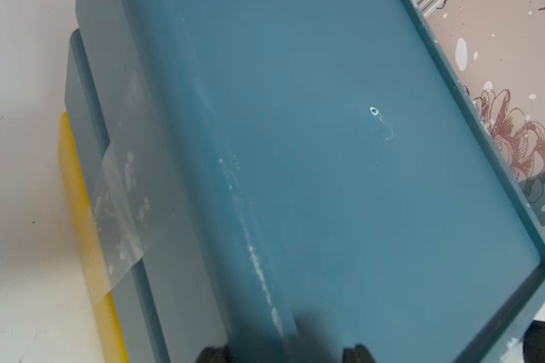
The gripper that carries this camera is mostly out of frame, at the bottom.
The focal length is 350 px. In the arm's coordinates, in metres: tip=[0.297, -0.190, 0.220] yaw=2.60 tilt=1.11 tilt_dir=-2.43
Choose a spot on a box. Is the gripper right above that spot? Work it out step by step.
Box: at (311, 135)
Spot straight below the gripper: (286, 360)
Gap right in the picture ≈ 0.008 m
Gap up in the picture ≈ 0.069 m
Picture right, in the arm's axes = (cos(yaw), sin(yaw)) = (cos(2.60), sin(2.60)) = (-0.857, 0.516)
Picture up, in the arm's axes = (-sin(yaw), cos(yaw)) = (-0.516, -0.857)
Move = gap right · picture right + gap up · picture up = 0.008 · (-0.857, 0.516) + 0.069 · (-0.516, -0.857) = (-0.042, -0.055) m
New position = tip + move = (0.297, -0.190) + (-0.042, -0.055) = (0.255, -0.245) m
Length of the move = √((-0.042)² + (-0.055)²) = 0.069 m
Lined up (within 0.02 m)? 0.069 ≥ 0.02, so no
